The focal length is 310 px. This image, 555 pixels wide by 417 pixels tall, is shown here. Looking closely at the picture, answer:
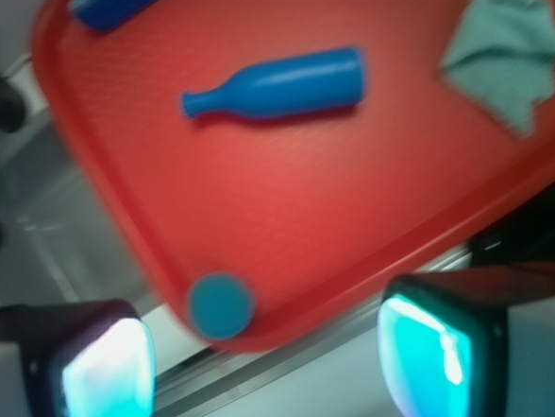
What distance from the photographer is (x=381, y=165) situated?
202mm

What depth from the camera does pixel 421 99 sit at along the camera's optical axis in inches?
7.77

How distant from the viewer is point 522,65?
0.607 ft

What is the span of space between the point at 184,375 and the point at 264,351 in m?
0.079

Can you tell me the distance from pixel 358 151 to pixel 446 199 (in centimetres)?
6.4

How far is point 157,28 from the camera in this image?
0.711 feet

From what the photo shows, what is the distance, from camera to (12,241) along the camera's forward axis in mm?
244

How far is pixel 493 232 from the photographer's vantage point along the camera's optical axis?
0.615 feet

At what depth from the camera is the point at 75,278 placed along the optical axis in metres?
0.239

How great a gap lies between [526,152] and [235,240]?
0.199 metres

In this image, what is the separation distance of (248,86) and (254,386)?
0.206 meters

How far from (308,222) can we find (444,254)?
88 mm

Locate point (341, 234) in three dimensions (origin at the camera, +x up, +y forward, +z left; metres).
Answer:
(-0.017, 0.207, -0.042)

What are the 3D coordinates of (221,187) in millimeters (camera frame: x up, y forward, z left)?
(14, 216, 39)

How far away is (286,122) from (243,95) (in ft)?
0.115

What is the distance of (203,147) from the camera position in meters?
0.217

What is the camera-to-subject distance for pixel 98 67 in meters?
0.224

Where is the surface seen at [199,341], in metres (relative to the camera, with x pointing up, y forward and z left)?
(-0.098, 0.226, 0.057)
